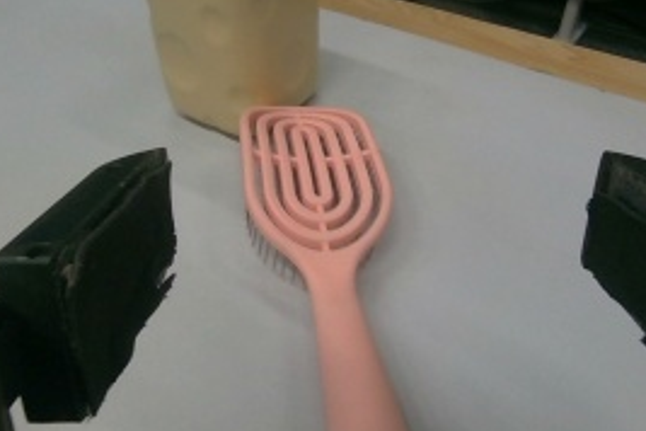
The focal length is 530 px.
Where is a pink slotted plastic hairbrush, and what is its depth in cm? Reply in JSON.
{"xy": [318, 185], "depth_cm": 26.0}
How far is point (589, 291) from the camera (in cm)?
24.3
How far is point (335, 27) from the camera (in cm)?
45.2
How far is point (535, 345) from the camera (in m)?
0.22
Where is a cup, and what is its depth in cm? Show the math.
Position in the image: (235, 52)
Endpoints: (156, 40), (315, 6)
Size in pixels = sqrt((315 - 156)^2 + (40 - 6)^2) = 163 px
Actual size ≈ 9.6 cm
Distance from the camera = focal length * actual size / size in pixels = 530 * 9.6 / 163 = 31.2 cm
